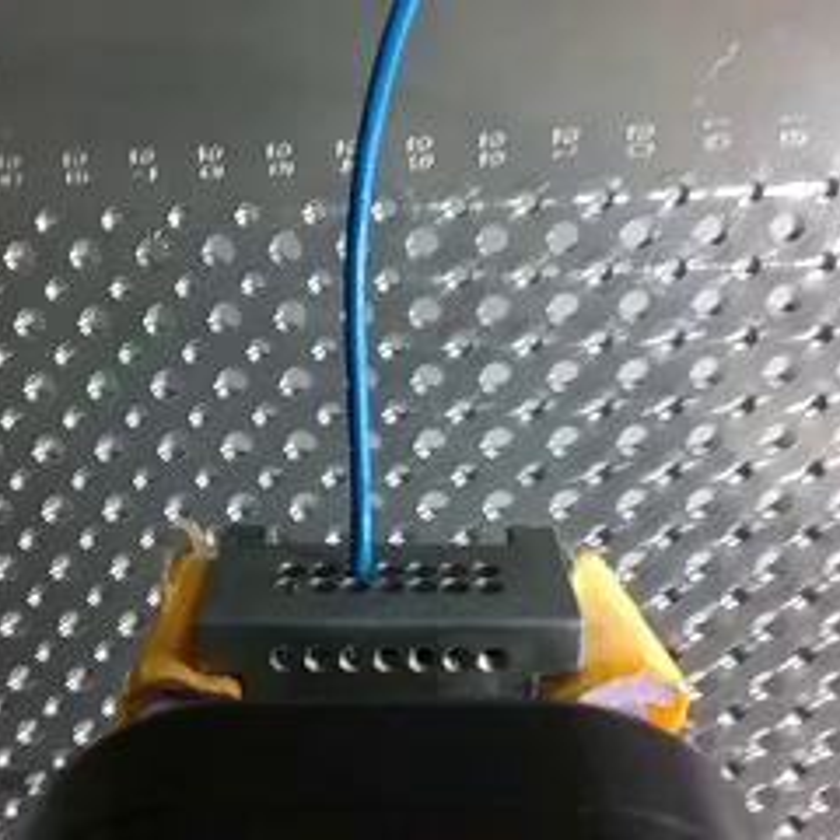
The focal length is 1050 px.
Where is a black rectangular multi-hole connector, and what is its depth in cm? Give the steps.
Location: (456, 624)
Endpoints: (201, 614), (579, 614)
Span in pixels = 579 - 201 = 378 px
Actual span ~ 4.0 cm
Depth = focal length * actual span / span in pixels = 1050 * 4.0 / 378 = 11.1 cm
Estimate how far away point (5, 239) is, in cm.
31.3
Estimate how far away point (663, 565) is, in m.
0.32
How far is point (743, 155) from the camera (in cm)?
28.5
